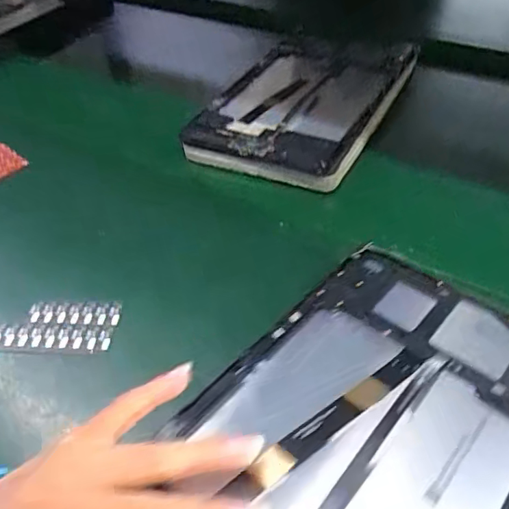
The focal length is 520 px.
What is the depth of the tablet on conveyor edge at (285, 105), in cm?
51.5
